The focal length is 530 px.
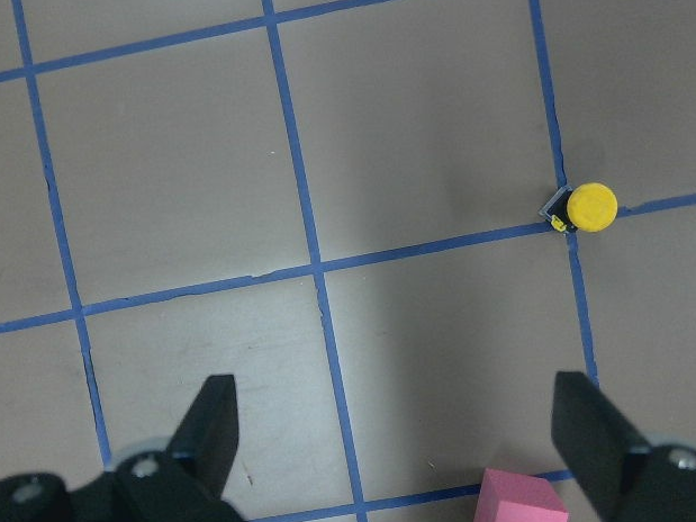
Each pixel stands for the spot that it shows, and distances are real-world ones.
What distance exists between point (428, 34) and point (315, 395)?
14.01 inches

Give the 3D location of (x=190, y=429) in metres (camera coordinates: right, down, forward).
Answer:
(-0.034, 0.037, 0.115)

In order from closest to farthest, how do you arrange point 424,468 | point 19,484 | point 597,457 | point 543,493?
point 19,484 → point 597,457 → point 543,493 → point 424,468

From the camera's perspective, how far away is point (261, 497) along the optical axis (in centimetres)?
51.5

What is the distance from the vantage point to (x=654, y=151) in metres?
0.48

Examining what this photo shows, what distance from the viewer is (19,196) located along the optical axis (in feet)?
1.68

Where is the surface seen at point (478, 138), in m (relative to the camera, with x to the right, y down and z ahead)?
(0.121, -0.113, 0.486)

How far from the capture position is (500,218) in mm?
489

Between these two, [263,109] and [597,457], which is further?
[263,109]

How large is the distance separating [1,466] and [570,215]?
0.58 metres

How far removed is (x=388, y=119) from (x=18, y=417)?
46.3cm

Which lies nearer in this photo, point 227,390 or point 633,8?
point 227,390

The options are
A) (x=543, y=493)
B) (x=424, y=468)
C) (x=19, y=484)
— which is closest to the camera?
(x=19, y=484)

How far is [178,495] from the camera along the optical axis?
0.293 ft

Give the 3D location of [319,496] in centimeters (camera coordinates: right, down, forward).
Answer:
(-2.7, 22.8, 51.2)

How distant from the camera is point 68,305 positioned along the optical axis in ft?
1.69

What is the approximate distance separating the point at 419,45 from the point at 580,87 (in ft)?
0.50

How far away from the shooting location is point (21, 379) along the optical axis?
0.52 m

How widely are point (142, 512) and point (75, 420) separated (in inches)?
19.98

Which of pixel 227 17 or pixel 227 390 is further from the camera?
pixel 227 17

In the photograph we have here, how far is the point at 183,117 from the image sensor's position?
499mm

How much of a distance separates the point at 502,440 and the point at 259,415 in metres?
0.23

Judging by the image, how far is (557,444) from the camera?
0.465ft
